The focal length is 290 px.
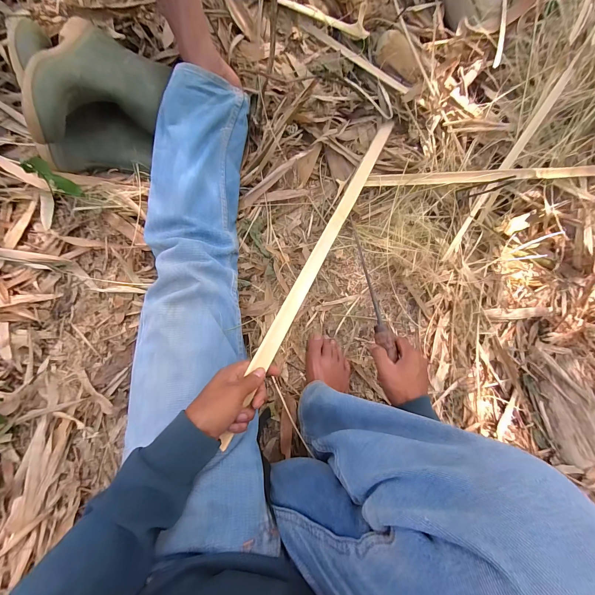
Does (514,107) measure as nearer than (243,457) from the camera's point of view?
No

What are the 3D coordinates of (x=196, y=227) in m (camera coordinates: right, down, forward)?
(-0.163, -0.113, 0.470)

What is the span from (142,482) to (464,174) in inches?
28.58

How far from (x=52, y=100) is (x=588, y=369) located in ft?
4.01

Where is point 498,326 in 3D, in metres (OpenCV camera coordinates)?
(0.464, 0.066, 0.671)

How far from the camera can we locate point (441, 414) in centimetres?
60.0

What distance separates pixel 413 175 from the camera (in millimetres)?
584

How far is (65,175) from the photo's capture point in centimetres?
49.2

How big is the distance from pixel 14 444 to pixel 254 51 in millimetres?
828

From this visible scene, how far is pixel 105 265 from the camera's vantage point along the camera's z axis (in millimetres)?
545

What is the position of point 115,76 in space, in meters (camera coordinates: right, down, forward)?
(-0.299, -0.364, 0.479)

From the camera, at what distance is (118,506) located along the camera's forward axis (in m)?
0.26

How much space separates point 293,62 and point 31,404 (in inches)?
30.78

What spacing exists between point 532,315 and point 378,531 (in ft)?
2.31

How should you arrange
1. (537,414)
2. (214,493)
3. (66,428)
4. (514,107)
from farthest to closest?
(537,414)
(514,107)
(66,428)
(214,493)

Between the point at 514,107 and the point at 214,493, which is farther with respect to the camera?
the point at 514,107

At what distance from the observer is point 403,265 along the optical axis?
607mm

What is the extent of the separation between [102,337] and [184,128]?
0.40 m

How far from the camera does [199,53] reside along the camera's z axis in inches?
19.84

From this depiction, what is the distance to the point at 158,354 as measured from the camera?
39.7 cm

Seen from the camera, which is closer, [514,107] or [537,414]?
[514,107]

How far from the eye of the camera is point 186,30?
483mm

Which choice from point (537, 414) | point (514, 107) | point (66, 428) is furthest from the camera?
point (537, 414)
